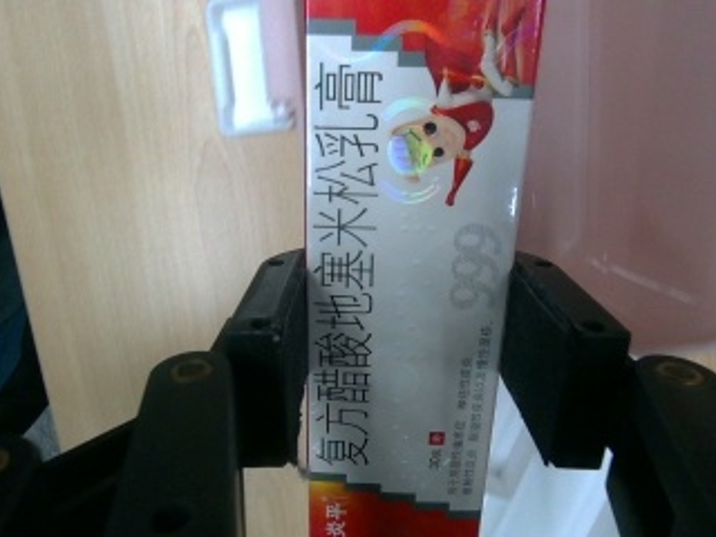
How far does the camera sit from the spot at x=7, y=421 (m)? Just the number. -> 0.508
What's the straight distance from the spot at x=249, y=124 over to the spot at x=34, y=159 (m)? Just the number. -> 0.179
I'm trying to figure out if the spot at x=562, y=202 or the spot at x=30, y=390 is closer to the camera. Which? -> spot at x=562, y=202
